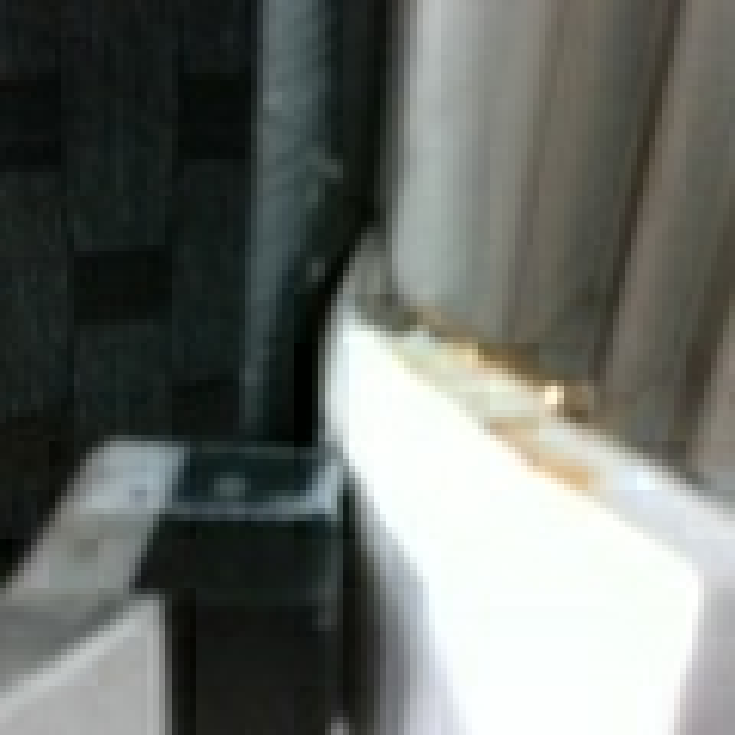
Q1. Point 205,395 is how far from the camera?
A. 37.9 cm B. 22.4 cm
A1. A

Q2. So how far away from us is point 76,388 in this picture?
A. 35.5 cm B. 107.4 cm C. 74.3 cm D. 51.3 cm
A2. A

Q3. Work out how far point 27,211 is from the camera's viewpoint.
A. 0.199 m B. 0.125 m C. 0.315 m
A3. C

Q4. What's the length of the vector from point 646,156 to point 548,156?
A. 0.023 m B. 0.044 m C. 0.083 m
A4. A

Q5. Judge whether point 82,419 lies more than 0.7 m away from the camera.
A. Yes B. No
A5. B

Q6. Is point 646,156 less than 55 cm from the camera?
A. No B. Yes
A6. B

